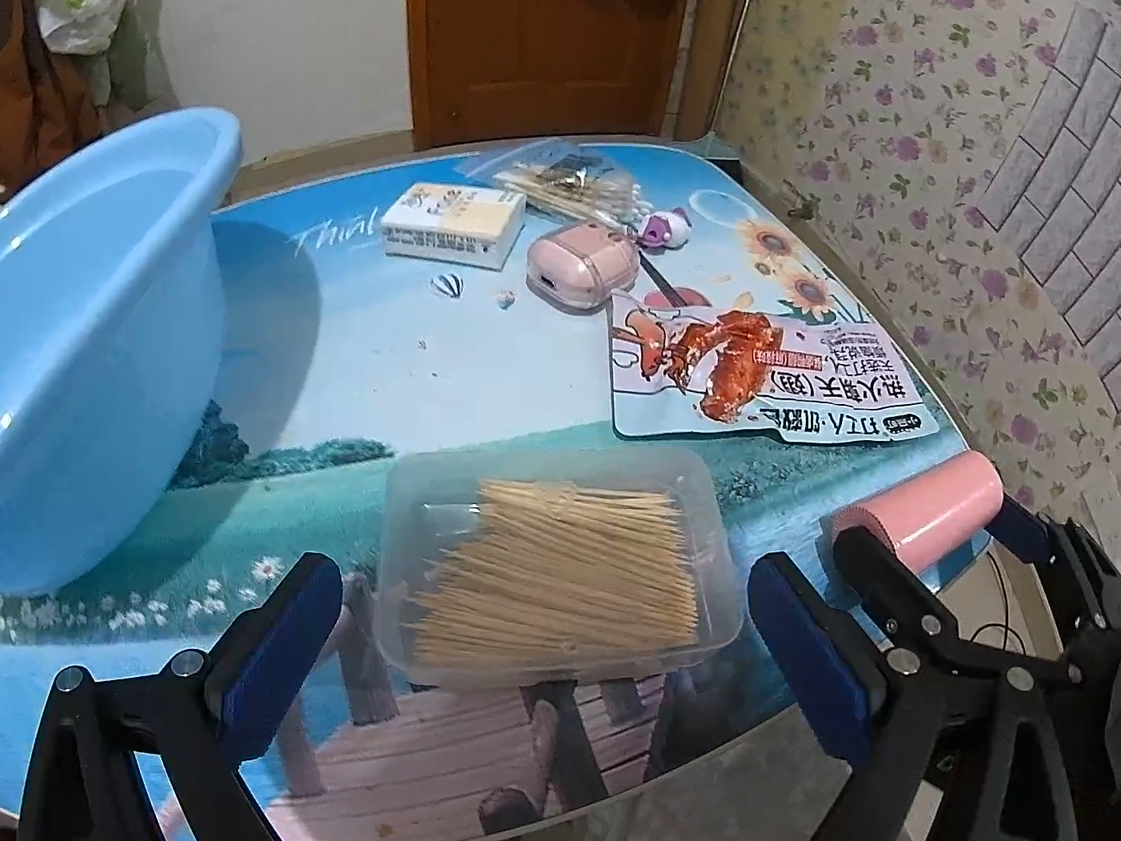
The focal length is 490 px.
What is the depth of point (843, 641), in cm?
6.9
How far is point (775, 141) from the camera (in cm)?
119.0
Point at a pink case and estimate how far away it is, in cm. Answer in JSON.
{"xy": [582, 260], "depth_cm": 19.9}
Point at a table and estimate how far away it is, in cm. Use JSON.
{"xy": [354, 384], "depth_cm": 18.6}
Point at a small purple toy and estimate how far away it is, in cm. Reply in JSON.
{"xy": [666, 228], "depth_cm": 23.8}
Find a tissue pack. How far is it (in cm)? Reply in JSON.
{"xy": [454, 224], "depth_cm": 21.9}
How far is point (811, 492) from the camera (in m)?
0.17
